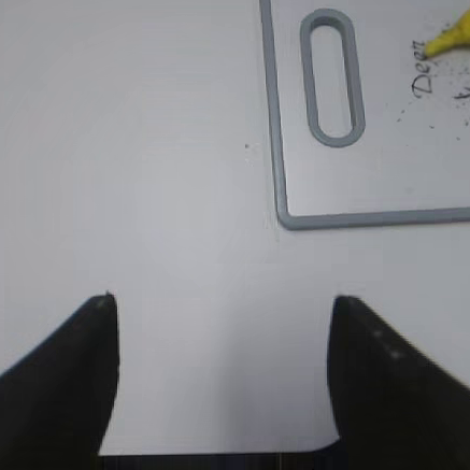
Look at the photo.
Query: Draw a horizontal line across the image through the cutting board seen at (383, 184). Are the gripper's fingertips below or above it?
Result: below
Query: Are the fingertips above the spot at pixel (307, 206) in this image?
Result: no
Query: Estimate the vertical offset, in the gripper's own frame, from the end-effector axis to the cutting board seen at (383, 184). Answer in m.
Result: down: 0.049 m
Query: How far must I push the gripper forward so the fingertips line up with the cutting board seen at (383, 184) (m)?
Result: 0.246 m
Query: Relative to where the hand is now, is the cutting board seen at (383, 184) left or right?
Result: right
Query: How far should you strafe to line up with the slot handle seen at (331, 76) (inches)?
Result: right: 3.3 in
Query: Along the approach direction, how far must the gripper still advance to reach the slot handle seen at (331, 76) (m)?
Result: 0.296 m
